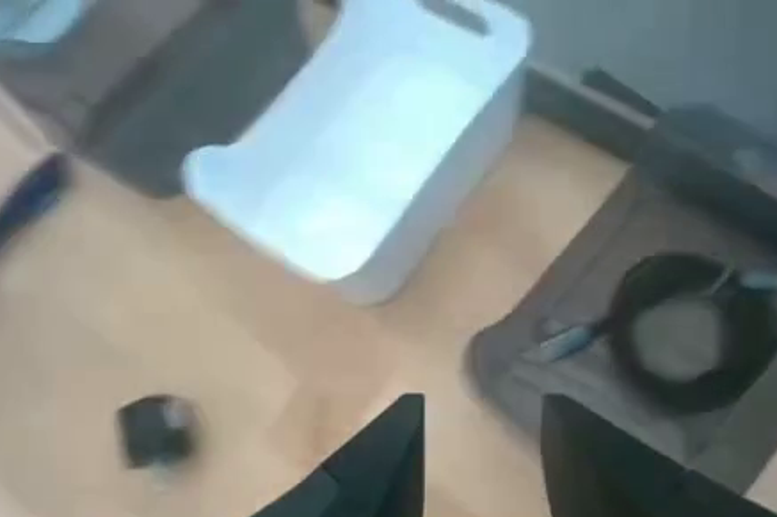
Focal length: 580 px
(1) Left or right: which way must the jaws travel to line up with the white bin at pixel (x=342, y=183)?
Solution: Left.
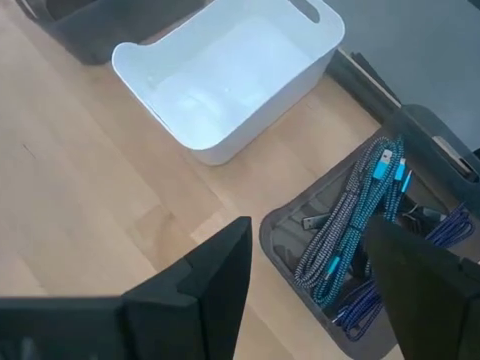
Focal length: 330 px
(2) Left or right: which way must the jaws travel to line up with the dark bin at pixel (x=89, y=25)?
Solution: Left.
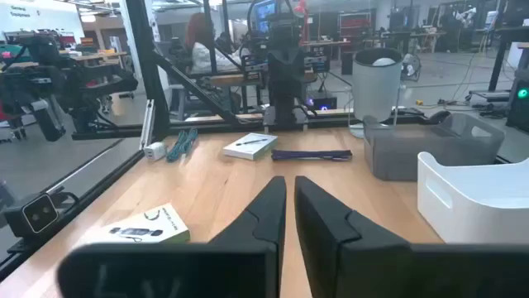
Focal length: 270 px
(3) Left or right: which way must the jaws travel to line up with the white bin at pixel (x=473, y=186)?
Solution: Right.
